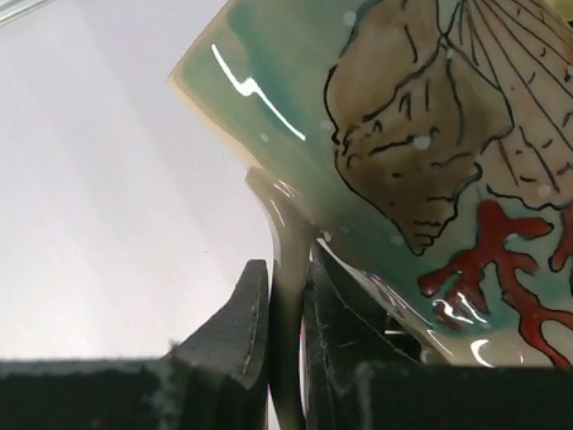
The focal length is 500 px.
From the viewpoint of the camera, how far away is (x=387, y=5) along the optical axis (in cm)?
9.6

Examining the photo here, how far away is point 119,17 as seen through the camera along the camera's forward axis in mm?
813

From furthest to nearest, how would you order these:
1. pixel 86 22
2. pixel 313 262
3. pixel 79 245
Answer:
pixel 79 245 > pixel 86 22 > pixel 313 262

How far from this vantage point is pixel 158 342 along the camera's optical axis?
93.2 centimetres

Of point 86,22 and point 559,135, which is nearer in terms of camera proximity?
point 559,135

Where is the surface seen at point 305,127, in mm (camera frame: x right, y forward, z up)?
(4, 102, 18)

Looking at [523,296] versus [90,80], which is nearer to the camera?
[523,296]

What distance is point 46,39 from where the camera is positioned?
31.99 inches

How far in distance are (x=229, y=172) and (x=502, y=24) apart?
0.79 metres

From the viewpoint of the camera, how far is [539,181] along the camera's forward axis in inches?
3.85

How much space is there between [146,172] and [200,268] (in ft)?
0.65

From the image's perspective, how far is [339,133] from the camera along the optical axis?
10.1 centimetres

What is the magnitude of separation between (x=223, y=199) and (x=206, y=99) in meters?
0.79

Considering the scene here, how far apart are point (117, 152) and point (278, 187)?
0.81 metres

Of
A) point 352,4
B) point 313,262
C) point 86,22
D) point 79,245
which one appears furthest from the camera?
point 79,245

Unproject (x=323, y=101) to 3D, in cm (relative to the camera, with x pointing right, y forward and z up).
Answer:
(0.7, 10.0, 2.3)

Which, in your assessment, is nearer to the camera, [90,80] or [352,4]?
[352,4]

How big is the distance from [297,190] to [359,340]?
0.04 meters

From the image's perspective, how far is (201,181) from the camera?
87.7cm

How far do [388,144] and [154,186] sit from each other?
81.3 centimetres

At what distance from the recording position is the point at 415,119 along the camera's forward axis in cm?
9.9

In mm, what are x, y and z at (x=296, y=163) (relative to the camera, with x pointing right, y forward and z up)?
(2, 105, 11)

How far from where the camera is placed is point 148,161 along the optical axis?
2.832 ft
